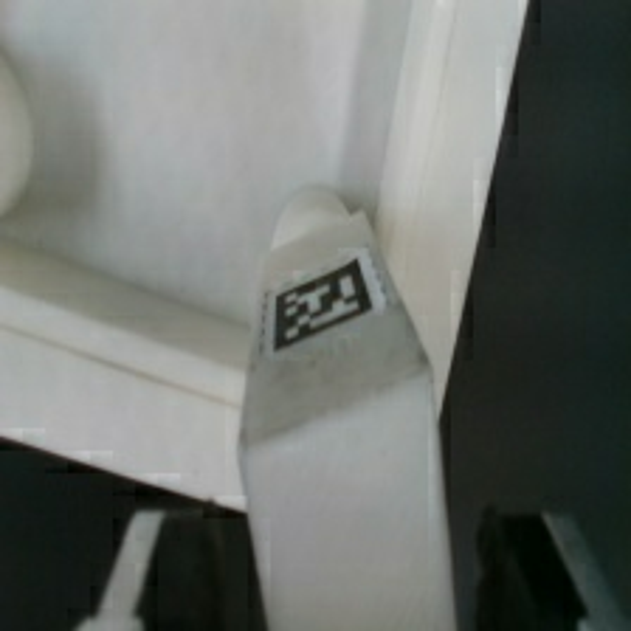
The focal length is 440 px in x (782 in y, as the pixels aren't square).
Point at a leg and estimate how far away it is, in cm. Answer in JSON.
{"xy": [333, 395], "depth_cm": 7.0}
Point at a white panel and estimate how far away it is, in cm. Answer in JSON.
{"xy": [170, 170], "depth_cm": 15.3}
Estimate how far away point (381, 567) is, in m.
0.072
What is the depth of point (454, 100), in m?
0.133
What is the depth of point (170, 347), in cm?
13.8
